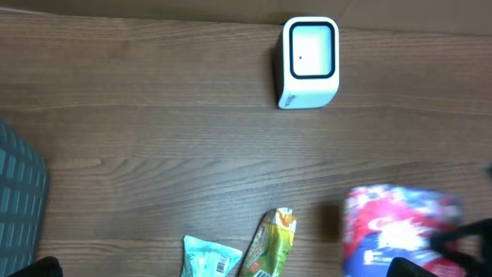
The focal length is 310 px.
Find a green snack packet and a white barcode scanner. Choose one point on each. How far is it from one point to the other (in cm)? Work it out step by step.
Green snack packet: at (272, 240), depth: about 43.1 cm
White barcode scanner: at (306, 52), depth: about 46.6 cm
Offset across the image: about 28.4 cm
Depth offset = 46.6 - 43.1 = 3.5 cm
Distance = sqrt(offset across the image^2 + depth offset^2) = sqrt(28.4^2 + 3.5^2) = 28.6 cm
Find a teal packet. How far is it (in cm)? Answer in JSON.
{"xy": [212, 259], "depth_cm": 43.1}
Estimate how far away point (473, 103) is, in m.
0.561
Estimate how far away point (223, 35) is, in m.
0.546
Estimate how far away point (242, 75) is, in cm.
53.2
